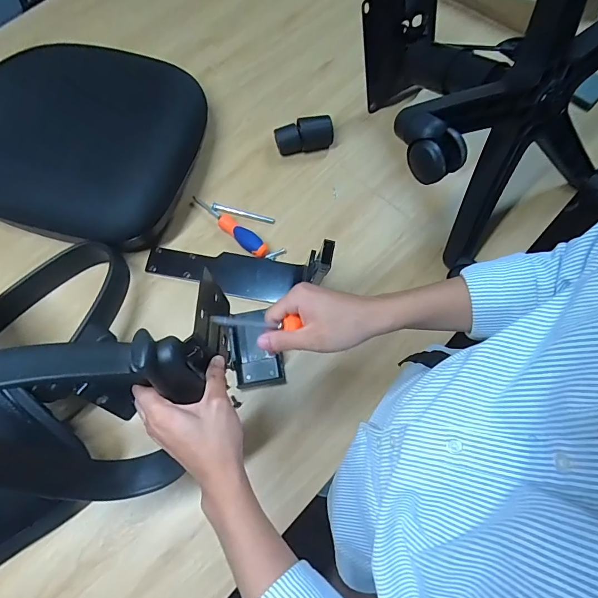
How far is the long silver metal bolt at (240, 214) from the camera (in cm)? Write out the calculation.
Edges: (211, 206), (274, 222)
Physical span across the line of sight ≈ 12.1 cm
Span in pixels = √((274 - 211)² + (222 - 206)²) = 65 px
Focal length ≈ 400 px
Distance = focal length · physical span / span in pixels = 400 · 12.1 / 65 = 74.5 cm
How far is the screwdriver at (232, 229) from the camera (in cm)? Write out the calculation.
Edges: (194, 196), (266, 256)
Physical span across the line of sight ≈ 16.9 cm
Span in pixels = √((266 - 194)² + (256 - 196)²) = 94 px
Distance = focal length · physical span / span in pixels = 400 · 16.9 / 94 = 71.9 cm
